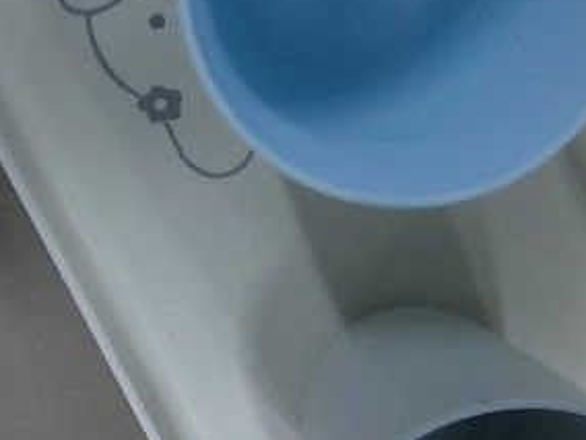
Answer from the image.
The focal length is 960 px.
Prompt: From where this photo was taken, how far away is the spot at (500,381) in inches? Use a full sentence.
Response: The spot at (500,381) appears at a camera distance of 7.2 inches.

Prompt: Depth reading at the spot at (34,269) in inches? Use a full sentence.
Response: From the viewpoint of this photo, the spot at (34,269) is 9.2 inches away.

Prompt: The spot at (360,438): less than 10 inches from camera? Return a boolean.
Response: true

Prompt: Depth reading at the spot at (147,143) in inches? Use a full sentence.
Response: Along the camera's viewing axis, the spot at (147,143) is 9.0 inches out.

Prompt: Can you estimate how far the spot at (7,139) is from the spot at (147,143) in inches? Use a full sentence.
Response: In the real scene, the spot at (147,143) and the spot at (7,139) are separated by 1.3 inches, point to point.

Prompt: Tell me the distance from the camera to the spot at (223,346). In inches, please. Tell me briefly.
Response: The spot at (223,346) sits 9.6 inches from the camera.

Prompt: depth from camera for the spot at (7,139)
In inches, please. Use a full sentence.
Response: From where the picture was taken, the spot at (7,139) is about 8.6 inches away.

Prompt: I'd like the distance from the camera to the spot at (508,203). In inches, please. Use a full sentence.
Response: The z-distance from the camera to the spot at (508,203) is 9.7 inches.

